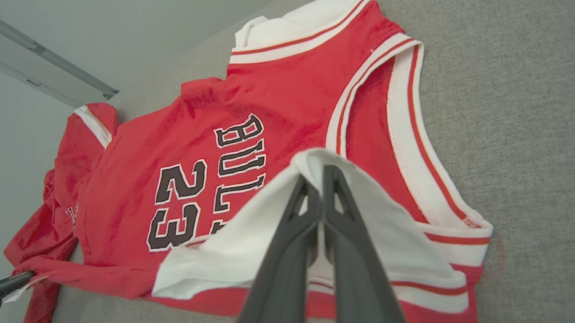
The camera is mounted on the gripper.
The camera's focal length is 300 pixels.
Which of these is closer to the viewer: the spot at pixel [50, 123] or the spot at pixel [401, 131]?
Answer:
the spot at pixel [401, 131]
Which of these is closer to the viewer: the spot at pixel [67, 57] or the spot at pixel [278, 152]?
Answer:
the spot at pixel [278, 152]
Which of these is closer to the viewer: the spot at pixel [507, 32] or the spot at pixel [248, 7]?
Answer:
the spot at pixel [507, 32]
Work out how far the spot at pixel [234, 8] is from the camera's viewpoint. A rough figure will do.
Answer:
approx. 766 mm
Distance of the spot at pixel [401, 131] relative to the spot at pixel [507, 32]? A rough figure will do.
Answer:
approx. 92 mm
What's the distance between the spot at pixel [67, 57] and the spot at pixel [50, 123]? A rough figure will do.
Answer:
approx. 229 mm
